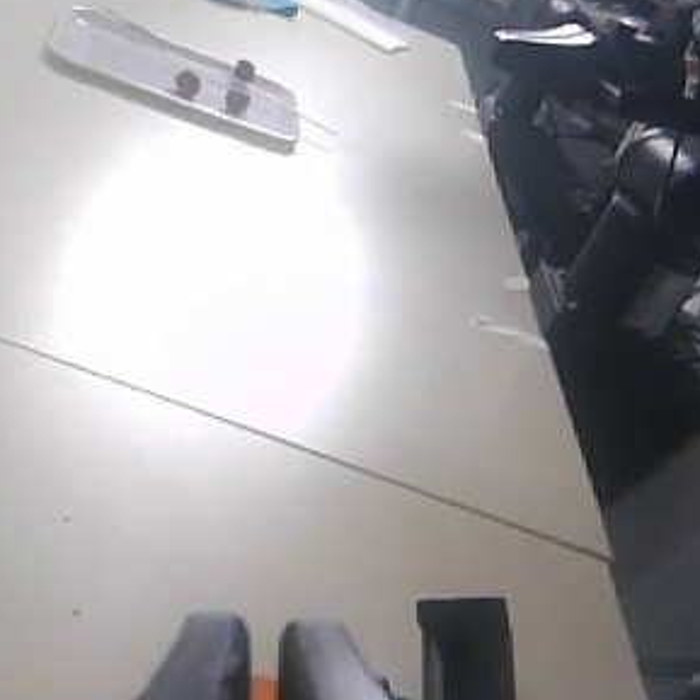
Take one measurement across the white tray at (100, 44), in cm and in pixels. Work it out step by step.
Actual span ≈ 29.5 cm
Edge pixels: (56, 24), (299, 127)
Apparent span = √((299 − 56)² + (127 − 24)²) = 264 px
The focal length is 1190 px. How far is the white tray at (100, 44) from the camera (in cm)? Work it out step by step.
Distance from the camera = focal length × actual span ÷ apparent span = 1190 × 29.5 ÷ 264 = 133.0 cm
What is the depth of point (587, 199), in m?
1.456
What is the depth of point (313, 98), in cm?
153.1
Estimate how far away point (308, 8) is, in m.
1.922
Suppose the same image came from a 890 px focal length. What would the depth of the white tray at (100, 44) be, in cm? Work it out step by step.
Distance from the camera = focal length × actual span ÷ apparent span = 890 × 29.5 ÷ 264 = 99.5 cm
